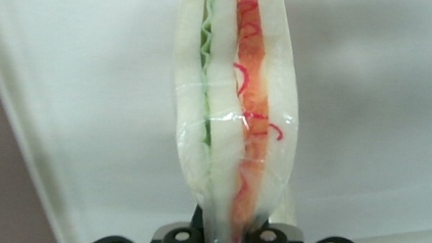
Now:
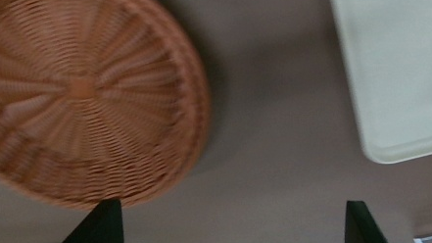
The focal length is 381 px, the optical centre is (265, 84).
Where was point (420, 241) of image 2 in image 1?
out of view
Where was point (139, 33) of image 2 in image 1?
out of view
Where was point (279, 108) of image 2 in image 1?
out of view
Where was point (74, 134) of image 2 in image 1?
out of view
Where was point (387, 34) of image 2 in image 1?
[92, 83]
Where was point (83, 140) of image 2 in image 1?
out of view
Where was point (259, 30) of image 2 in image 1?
out of view
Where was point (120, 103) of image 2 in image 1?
out of view
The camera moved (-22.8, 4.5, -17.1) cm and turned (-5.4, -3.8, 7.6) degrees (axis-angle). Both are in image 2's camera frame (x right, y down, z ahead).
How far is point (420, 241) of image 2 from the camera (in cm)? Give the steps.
Same point in image 1: out of view, so can't triangulate
Depth ~ 54.3 cm
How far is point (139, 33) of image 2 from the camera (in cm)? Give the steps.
Same point in image 1: out of view, so can't triangulate
Depth ~ 40.0 cm
